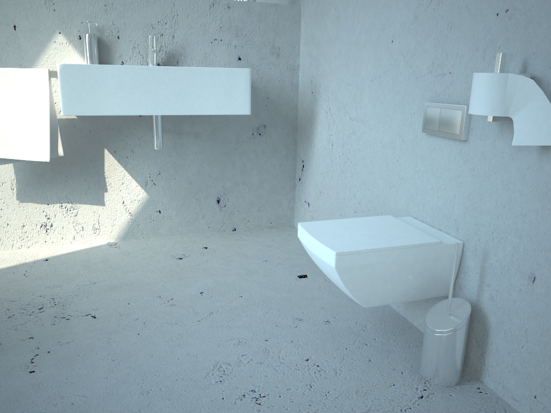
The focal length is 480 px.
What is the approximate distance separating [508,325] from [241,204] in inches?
65.4

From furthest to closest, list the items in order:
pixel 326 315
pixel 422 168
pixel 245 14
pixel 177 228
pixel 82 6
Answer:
pixel 177 228 > pixel 245 14 > pixel 82 6 > pixel 326 315 > pixel 422 168

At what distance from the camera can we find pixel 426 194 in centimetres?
162

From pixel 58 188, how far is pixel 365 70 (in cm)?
158

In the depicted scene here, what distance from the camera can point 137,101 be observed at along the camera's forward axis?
201cm

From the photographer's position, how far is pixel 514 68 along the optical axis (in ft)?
4.04

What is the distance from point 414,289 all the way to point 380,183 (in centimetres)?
55

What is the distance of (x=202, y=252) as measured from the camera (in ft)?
7.86

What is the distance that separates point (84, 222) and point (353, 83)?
1506 mm

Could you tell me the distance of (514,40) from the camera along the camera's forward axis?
4.03 ft

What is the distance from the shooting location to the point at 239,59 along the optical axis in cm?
249

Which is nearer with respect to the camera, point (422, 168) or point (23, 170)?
point (422, 168)

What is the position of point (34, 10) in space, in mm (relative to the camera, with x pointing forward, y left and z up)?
(2144, 1084, 881)

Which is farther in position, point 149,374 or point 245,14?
point 245,14

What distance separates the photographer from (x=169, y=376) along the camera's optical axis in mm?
1414

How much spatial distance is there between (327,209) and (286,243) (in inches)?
12.7

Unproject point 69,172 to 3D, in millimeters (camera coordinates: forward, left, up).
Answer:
(2370, 1022, 167)

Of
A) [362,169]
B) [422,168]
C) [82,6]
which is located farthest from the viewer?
[82,6]

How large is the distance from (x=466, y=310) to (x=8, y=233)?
211 centimetres

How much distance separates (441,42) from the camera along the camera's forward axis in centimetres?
149

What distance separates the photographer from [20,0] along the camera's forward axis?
212 cm

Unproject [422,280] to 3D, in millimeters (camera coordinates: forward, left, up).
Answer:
(1456, -447, -227)
